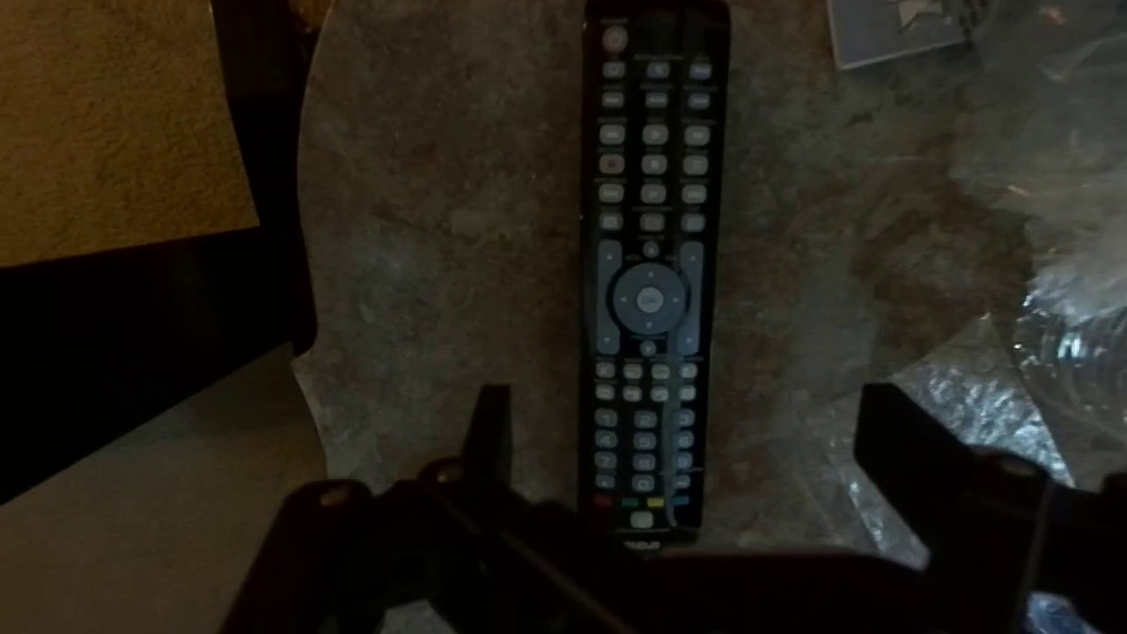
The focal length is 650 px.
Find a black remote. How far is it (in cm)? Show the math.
Position in the image: (655, 42)
Endpoints: (582, 273), (713, 275)
Size in pixels = √((713 − 582)² + (275 − 273)²) = 131 px
Real size ≈ 4.6 cm
Distance = focal length × real size ÷ size in pixels = 650 × 4.6 ÷ 131 = 22.8 cm
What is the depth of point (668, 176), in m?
0.22
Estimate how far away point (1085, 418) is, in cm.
26.2
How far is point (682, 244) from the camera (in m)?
0.23
